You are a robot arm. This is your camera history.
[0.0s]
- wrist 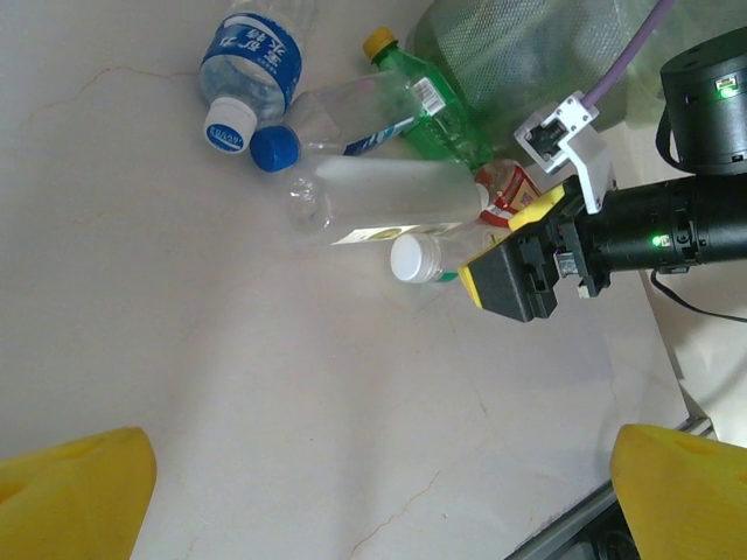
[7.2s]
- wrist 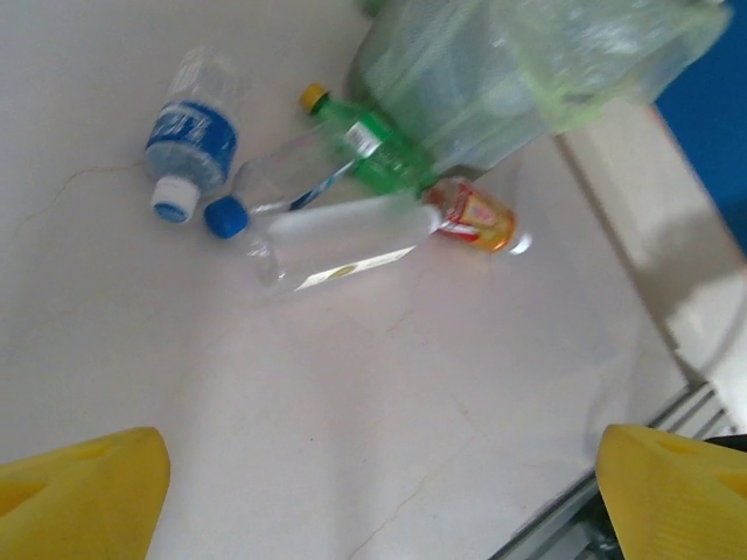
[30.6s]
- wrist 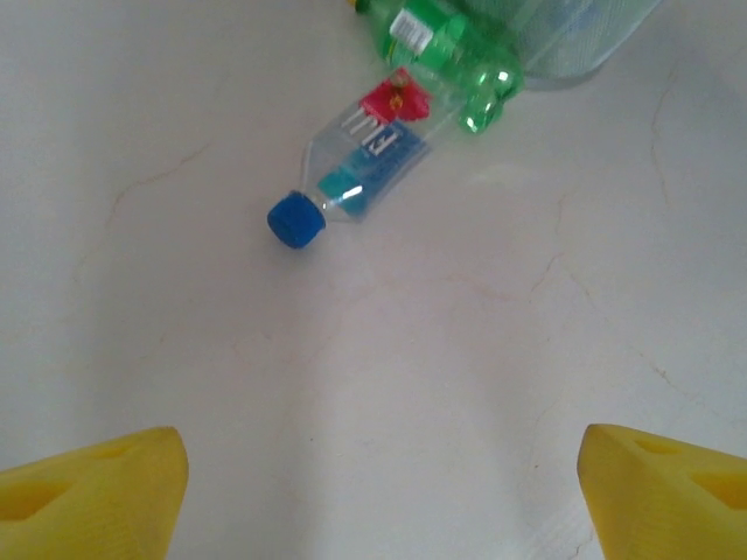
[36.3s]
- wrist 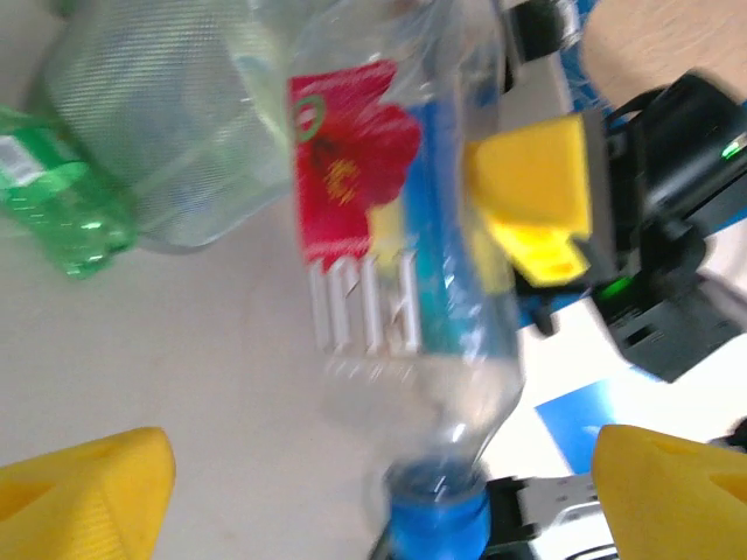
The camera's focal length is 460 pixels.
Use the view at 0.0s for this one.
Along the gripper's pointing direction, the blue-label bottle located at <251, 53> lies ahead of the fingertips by 259 millimetres.
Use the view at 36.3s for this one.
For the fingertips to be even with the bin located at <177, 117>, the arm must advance 287 millimetres.
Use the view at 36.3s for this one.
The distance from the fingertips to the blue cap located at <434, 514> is 53 millimetres.
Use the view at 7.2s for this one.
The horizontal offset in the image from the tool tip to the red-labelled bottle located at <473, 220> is 101 millimetres to the right.
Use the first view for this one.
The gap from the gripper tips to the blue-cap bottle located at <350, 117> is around 304 millimetres.
